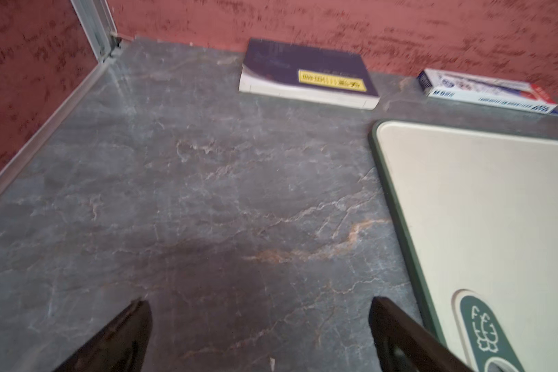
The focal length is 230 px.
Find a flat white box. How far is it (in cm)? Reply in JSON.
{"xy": [485, 89], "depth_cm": 34.2}
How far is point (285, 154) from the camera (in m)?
0.251
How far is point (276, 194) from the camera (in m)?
0.221
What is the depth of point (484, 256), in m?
0.197
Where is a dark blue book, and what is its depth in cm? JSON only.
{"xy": [307, 73], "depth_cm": 32.2}
